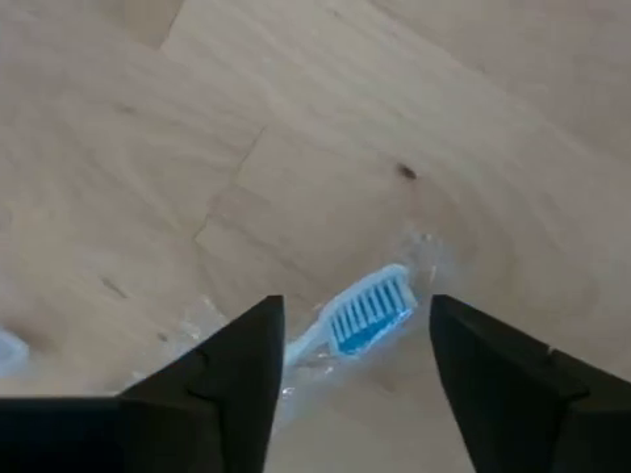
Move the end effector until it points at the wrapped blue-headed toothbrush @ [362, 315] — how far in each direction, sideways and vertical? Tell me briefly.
0.3 centimetres to the right and 1.0 centimetres down.
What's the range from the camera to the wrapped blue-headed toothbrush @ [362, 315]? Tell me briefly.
It's about 12.6 centimetres away.
